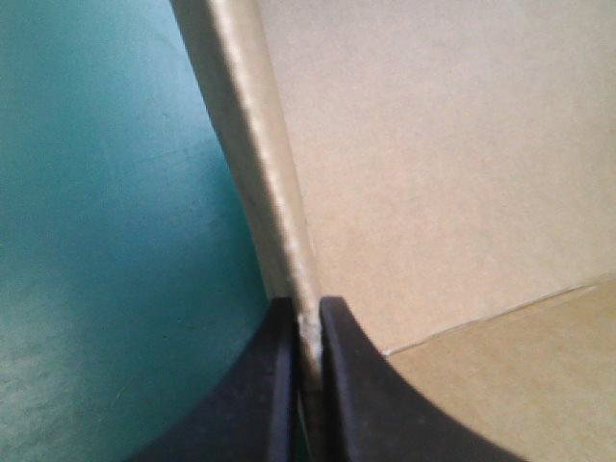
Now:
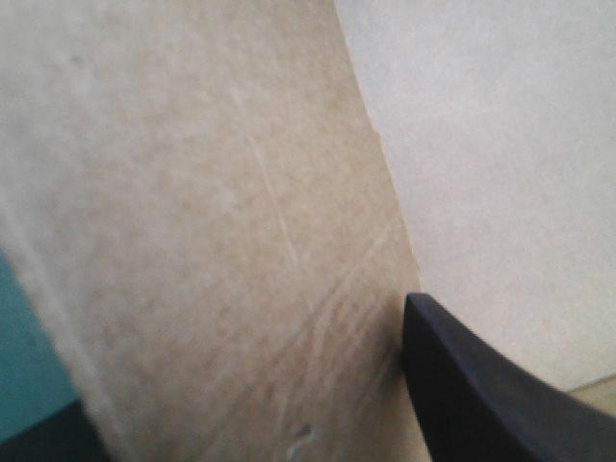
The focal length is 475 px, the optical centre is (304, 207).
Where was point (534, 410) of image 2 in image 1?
on the gripper
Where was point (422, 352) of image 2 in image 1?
on the gripper
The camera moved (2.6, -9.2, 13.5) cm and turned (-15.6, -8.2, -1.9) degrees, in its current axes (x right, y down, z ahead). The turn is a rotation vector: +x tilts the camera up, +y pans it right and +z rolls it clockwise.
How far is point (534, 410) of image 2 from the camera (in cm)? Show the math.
In image 1: it moves with the camera, so can't triangulate
Estimated depth ≈ 6.9 cm
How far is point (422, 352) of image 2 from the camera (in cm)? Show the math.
In image 1: it moves with the camera, so can't triangulate
Estimated depth ≈ 10.3 cm
